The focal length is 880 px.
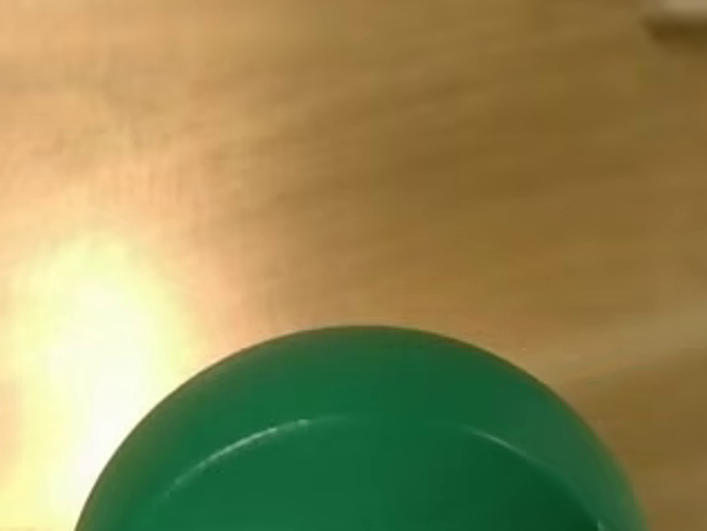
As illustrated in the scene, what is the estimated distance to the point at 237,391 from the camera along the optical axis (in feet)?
0.26

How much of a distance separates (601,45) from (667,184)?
0.117 feet

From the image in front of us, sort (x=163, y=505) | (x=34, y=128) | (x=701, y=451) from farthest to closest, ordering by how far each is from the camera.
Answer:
(x=701, y=451) > (x=34, y=128) > (x=163, y=505)

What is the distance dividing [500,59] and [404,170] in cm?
3.3

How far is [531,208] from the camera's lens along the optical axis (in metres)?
0.20

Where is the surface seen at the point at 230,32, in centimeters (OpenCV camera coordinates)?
(-2.7, -5.1, 19.3)

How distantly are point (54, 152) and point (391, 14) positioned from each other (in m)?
0.08

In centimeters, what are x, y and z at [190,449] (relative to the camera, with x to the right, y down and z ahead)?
(-1.4, 1.6, 7.5)

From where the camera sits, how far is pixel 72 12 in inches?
7.51

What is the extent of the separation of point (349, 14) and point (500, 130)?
4.2 cm

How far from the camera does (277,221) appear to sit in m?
0.20

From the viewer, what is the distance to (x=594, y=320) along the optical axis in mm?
208

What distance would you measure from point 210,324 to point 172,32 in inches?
2.59

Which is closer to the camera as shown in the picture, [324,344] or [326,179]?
[324,344]

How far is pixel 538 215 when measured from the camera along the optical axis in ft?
0.67

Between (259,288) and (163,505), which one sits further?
(259,288)

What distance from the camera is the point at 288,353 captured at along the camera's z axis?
82mm

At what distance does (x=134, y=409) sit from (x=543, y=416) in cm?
14.6

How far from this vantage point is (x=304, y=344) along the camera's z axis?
3.28 inches

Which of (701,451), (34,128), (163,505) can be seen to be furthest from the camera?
(701,451)

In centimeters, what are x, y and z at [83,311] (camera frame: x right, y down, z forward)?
(-6.3, 1.1, 20.2)

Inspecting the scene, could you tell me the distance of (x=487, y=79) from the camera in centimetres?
19.7
